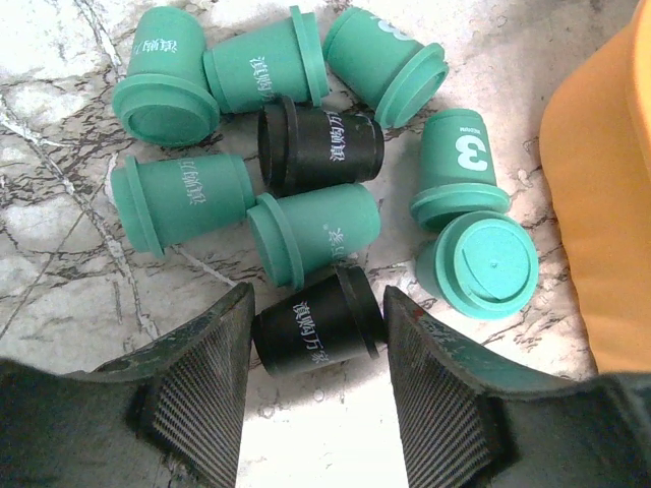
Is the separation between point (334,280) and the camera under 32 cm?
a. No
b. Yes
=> b
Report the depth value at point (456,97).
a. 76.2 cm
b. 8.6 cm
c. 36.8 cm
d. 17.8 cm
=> d
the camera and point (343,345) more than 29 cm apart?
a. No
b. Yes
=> a
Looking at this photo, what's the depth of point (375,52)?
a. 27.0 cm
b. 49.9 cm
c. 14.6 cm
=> c
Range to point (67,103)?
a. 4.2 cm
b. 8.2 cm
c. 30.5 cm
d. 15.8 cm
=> d
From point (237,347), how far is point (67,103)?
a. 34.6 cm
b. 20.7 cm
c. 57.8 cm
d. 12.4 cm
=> d
